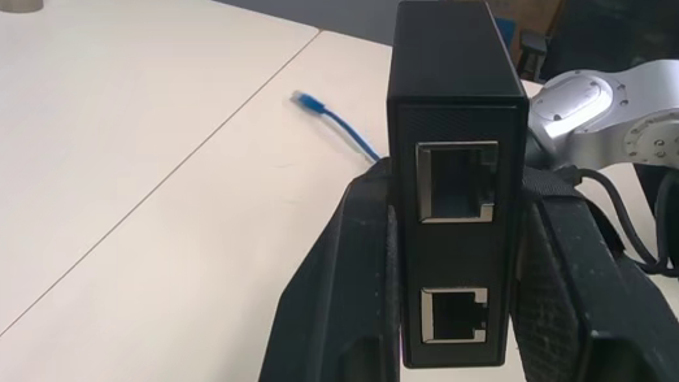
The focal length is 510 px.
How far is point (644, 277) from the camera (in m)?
0.064
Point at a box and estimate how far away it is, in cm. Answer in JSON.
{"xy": [452, 81], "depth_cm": 7.8}
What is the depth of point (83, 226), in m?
0.313
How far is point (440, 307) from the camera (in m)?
0.087
